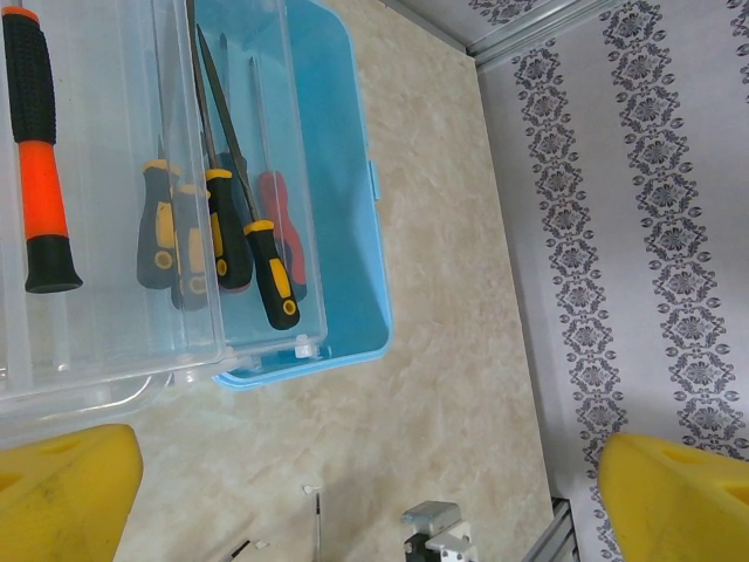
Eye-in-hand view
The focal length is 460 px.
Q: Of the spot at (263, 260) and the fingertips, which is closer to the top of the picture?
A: The spot at (263, 260)
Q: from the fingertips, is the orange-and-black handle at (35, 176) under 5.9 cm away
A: No
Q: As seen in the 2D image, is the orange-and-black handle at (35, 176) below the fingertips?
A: No
